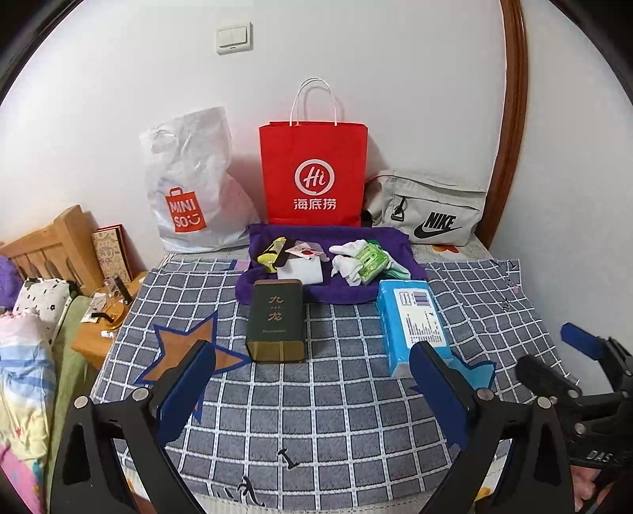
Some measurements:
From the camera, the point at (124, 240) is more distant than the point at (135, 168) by 15.2 cm.
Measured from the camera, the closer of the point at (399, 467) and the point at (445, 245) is the point at (399, 467).
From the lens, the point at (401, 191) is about 52.9 cm away.
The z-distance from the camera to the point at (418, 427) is 25.9 cm.
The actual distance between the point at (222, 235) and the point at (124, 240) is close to 51.8 cm.
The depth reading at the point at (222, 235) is 51.0 cm.
